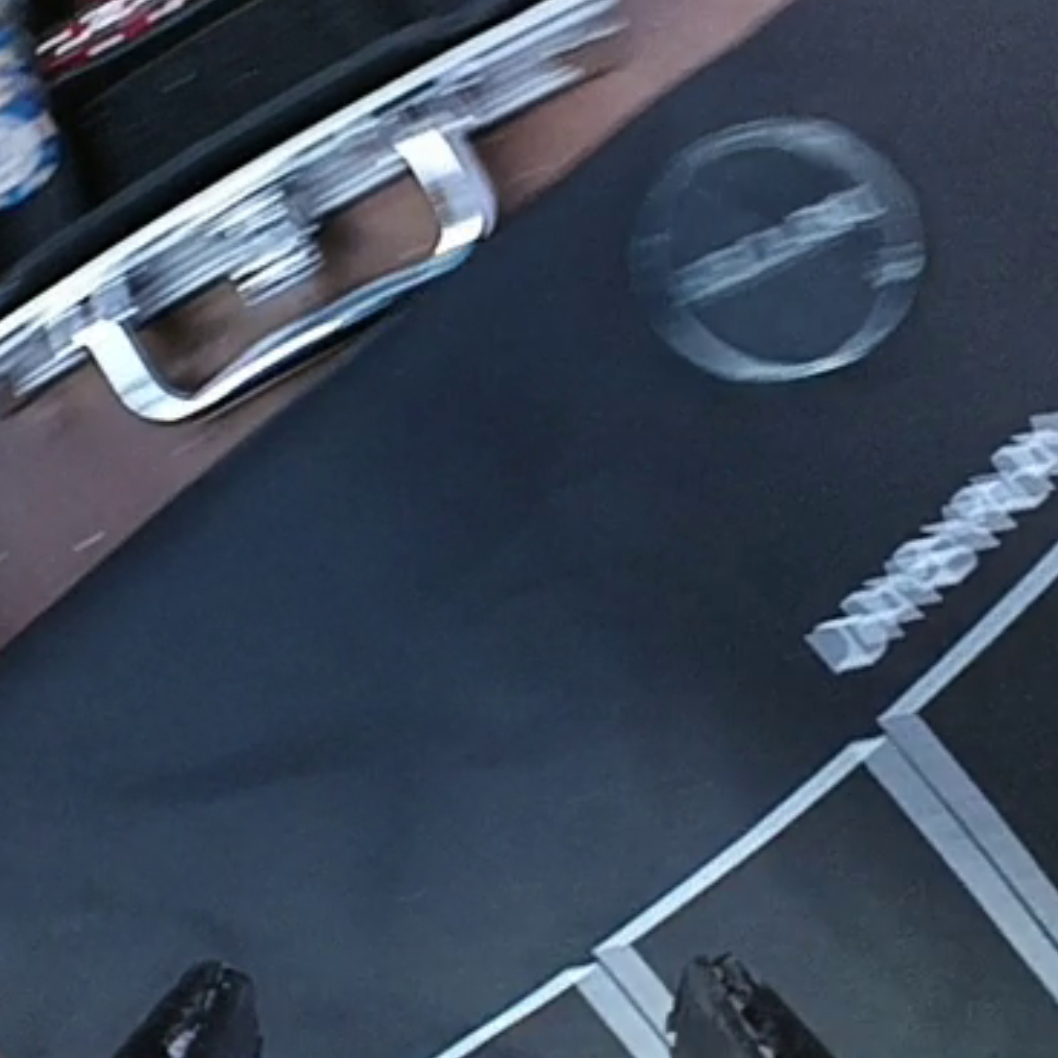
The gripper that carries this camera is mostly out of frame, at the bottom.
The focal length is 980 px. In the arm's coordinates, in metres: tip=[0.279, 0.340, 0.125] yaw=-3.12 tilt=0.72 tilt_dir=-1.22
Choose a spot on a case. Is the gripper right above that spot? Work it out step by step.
Case: at (335, 73)
Spot straight below the gripper: (603, 876)
Error right in the image ≈ -0.047 m
Error up in the image ≈ 0.181 m
Image right, in the arm's axes = (cos(yaw), sin(yaw)) = (cos(-3.12), sin(-3.12)) = (-1.000, -0.022)
Image up, in the arm's axes = (-sin(yaw), cos(yaw)) = (0.022, -1.000)
Move = error right × image right + error up × image up = -0.047 × (-1.000, -0.022) + 0.181 × (0.022, -1.000) = (0.051, -0.180) m
Target = tip + move = (0.279, 0.340) + (0.051, -0.180) = (0.330, 0.160) m
Length of the move = √(0.051² + (-0.180)²) = 0.187 m
Lined up (within 0.02 m)? 0.187 ≥ 0.02, so no
